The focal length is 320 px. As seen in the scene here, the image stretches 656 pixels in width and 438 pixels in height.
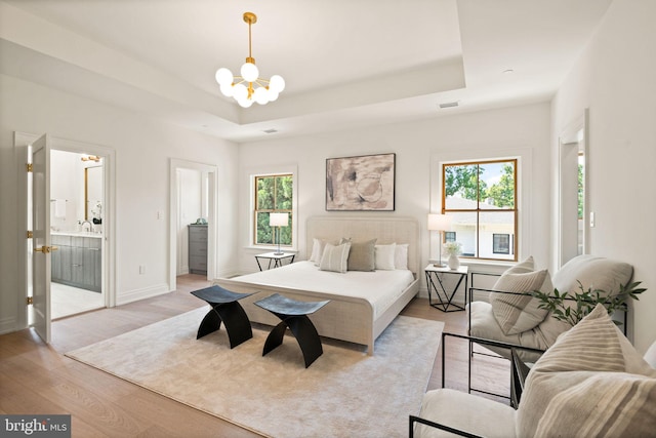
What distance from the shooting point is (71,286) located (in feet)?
17.4

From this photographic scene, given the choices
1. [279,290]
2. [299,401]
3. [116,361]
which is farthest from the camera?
[279,290]

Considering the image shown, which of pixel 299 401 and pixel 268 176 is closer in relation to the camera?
pixel 299 401

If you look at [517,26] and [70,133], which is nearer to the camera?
[517,26]

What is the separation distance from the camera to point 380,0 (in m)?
2.58

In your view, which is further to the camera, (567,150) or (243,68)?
(567,150)

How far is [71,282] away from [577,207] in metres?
7.26

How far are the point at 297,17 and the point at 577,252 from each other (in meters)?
3.68

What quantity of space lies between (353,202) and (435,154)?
1.44 meters

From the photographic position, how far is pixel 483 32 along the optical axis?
99.7 inches

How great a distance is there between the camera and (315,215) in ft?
18.3

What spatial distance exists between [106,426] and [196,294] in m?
1.28

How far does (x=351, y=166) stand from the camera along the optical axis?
5223mm

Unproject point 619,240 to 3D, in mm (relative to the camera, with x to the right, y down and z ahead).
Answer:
(1884, 139, 2086)

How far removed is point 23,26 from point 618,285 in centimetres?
478

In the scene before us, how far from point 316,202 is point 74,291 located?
4.02m

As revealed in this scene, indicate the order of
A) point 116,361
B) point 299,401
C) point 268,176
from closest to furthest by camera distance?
point 299,401 → point 116,361 → point 268,176

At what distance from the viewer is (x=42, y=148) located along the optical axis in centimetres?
312

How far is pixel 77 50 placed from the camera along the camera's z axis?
3.05 meters

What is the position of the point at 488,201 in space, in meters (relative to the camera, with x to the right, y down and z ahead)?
(2.23, -0.24, 4.49)

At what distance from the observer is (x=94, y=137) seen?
4.05 meters

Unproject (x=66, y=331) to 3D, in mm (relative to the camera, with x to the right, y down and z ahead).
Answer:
(-2704, 1164, 3334)

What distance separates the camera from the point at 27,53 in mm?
2844
